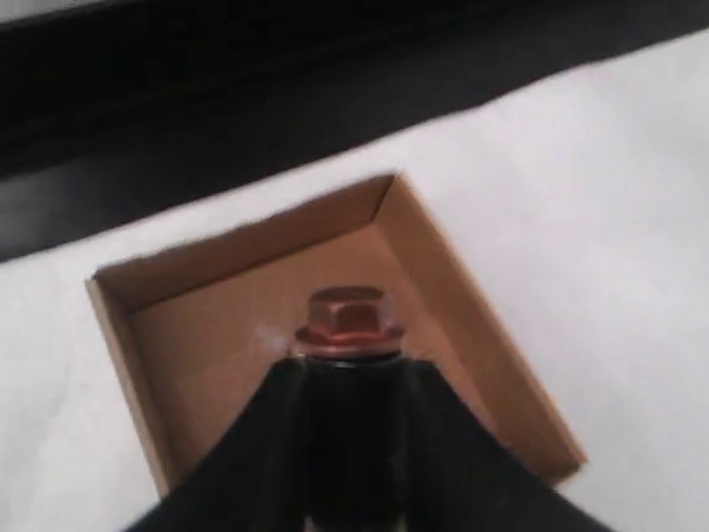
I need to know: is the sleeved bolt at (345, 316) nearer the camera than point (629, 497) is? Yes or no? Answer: yes
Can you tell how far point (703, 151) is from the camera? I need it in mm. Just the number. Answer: 356
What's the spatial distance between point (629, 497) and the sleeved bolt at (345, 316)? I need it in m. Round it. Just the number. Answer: 0.22
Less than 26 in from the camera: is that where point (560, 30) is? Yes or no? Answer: yes
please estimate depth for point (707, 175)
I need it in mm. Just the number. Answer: 350
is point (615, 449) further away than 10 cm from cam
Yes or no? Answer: yes
